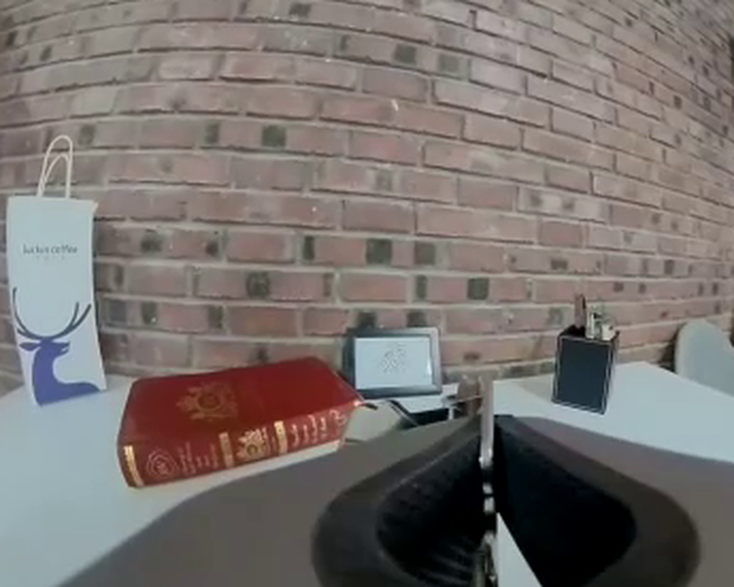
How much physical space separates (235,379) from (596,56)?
35.98 inches

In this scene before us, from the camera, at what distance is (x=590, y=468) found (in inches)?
2.35

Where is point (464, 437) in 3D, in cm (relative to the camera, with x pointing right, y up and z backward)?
(2.7, -4.4, -9.1)

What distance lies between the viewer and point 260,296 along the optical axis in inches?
21.06

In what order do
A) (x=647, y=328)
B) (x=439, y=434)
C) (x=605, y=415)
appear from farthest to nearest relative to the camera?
(x=647, y=328) > (x=605, y=415) > (x=439, y=434)

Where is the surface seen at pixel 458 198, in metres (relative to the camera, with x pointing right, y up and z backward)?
(0.149, 0.162, -0.517)

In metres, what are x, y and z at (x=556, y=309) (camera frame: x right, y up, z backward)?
(0.364, -0.038, -0.553)

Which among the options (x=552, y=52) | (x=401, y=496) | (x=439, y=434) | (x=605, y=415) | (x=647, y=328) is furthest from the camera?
(x=647, y=328)

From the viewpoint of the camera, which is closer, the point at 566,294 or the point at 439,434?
the point at 439,434

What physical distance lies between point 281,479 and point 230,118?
0.56 metres

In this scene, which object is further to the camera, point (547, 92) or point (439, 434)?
point (547, 92)

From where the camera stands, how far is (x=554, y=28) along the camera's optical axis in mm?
459

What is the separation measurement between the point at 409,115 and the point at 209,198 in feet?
1.14

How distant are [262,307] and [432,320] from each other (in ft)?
0.91

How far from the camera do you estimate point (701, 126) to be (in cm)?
48.7

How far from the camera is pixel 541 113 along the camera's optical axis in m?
0.49

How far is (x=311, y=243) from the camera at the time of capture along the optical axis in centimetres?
52.4

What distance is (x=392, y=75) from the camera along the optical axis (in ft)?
1.58

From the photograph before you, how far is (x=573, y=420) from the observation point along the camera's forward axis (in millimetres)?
378

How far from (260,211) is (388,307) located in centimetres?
25.3

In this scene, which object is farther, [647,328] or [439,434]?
[647,328]

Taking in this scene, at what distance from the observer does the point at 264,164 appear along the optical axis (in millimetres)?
504

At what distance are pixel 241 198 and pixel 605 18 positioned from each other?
0.87 metres
